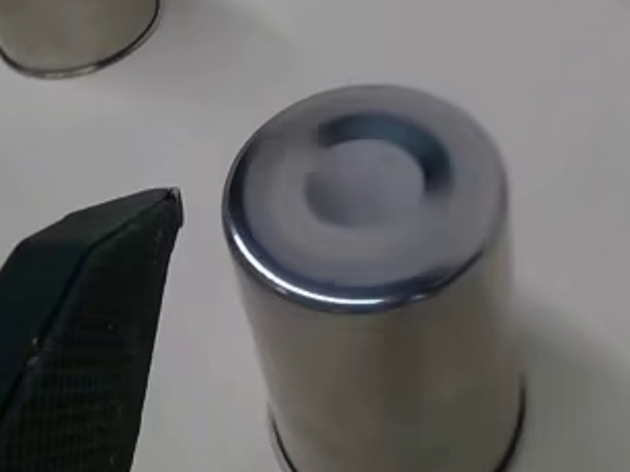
Along the camera's viewing axis, the surface at (356, 470) is 16 cm out.
The picture puts the surface at (308, 419) at a depth of 15 cm.
The surface at (11, 290) is at a depth of 7 cm.
When the surface at (267, 444) and the surface at (372, 366) are compared by distance to the camera, the closer is the surface at (372, 366).
The distance between the lens and the surface at (62, 470) is 7 cm.
